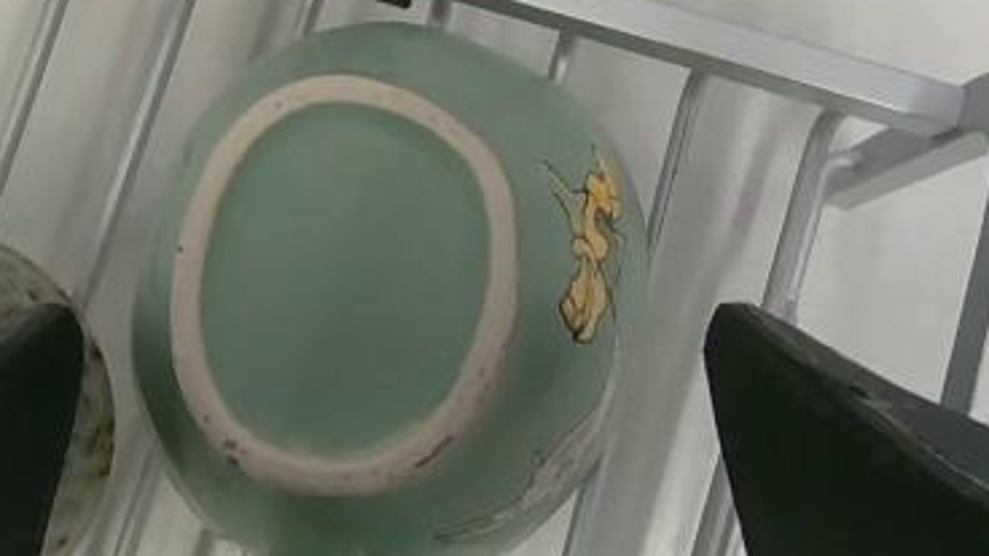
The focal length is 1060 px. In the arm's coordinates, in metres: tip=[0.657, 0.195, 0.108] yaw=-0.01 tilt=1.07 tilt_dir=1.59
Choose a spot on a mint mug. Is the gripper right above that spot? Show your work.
Mint mug: pixel (393, 288)
Spot straight below the gripper: (392, 326)
Offset right in the picture ≈ 0.002 m
Offset up in the picture ≈ 0.003 m
Picture right, in the arm's axes = (cos(yaw), sin(yaw)) = (cos(-0.01), sin(-0.01)) = (1.000, -0.010)
Picture up, in the arm's axes = (-sin(yaw), cos(yaw)) = (0.010, 1.000)
Move = offset right × picture right + offset up × picture up = 0.002 × (1.000, -0.010) + 0.003 × (0.010, 1.000) = (0.002, 0.003) m
Goal = tip + move = (0.657, 0.195) + (0.002, 0.003) = (0.659, 0.198) m
Length of the move = √(0.002² + 0.003²) = 0.004 m
Lined up (within 0.02 m)? 0.004 < 0.02, so yes
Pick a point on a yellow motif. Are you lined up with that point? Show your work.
Yellow motif: pixel (595, 202)
Spot straight below the gripper: (392, 326)
Offset right in the picture ≈ 0.029 m
Offset up in the picture ≈ 0.017 m
Picture right, in the arm's axes = (cos(yaw), sin(yaw)) = (cos(-0.01), sin(-0.01)) = (1.000, -0.010)
Picture up, in the arm's axes = (-sin(yaw), cos(yaw)) = (0.010, 1.000)
Move = offset right × picture right + offset up × picture up = 0.029 × (1.000, -0.010) + 0.017 × (0.010, 1.000) = (0.029, 0.017) m
Goal = tip + move = (0.657, 0.195) + (0.029, 0.017) = (0.686, 0.212) m
Length of the move = √(0.029² + 0.017²) = 0.034 m
Lined up (within 0.02 m)? 0.034 ≥ 0.02, so no
